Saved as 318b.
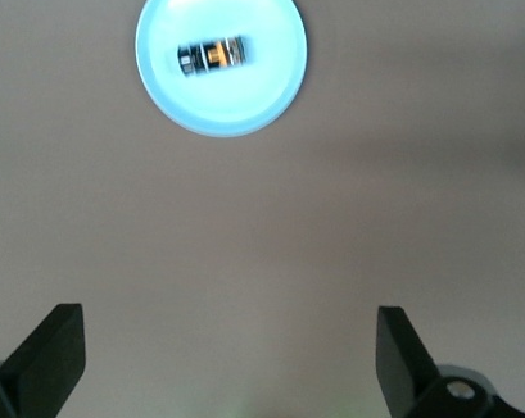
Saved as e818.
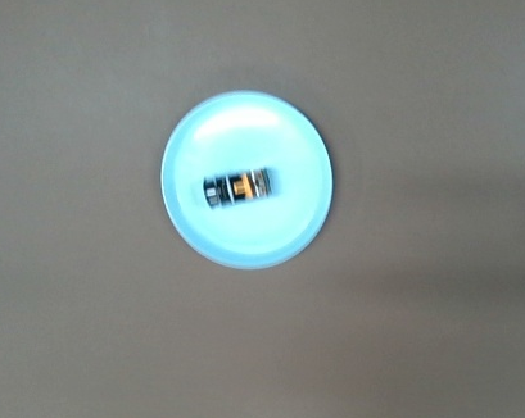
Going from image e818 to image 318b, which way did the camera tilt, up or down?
down
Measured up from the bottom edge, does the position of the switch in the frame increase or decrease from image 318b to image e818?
decrease
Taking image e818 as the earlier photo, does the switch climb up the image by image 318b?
yes
